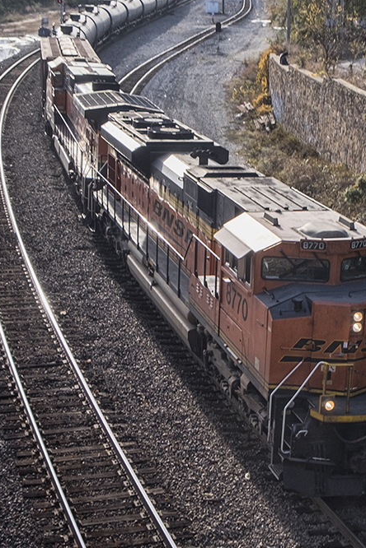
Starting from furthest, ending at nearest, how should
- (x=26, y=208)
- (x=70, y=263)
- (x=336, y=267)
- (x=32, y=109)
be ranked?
(x=32, y=109)
(x=26, y=208)
(x=70, y=263)
(x=336, y=267)

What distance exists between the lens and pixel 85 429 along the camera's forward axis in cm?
1223

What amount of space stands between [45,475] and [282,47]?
31.3 metres

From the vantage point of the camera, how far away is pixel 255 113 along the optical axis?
35.1 metres

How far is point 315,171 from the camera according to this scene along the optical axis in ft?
80.9

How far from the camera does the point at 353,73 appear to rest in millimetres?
26675

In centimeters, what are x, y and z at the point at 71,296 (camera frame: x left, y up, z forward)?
(259, -52, 1728)

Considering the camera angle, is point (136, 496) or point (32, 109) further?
point (32, 109)

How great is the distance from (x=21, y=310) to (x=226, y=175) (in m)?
5.86

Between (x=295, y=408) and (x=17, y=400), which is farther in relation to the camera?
(x=17, y=400)

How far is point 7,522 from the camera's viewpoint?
10.0m

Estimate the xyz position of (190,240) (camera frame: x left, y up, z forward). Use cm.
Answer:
(-15, 63, 1381)

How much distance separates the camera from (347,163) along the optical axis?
25.0m

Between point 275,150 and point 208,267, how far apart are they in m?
17.4

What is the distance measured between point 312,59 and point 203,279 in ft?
74.7

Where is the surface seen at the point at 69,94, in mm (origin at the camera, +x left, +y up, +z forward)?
(4205, 6672, 27094)

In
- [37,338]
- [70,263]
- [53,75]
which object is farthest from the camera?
[53,75]

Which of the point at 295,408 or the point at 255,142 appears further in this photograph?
the point at 255,142

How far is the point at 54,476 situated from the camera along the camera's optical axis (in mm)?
10840

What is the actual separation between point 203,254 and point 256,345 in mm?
2999

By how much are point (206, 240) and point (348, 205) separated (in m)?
10.0

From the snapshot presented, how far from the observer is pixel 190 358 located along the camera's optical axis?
14557 millimetres

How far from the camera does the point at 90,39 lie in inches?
1847
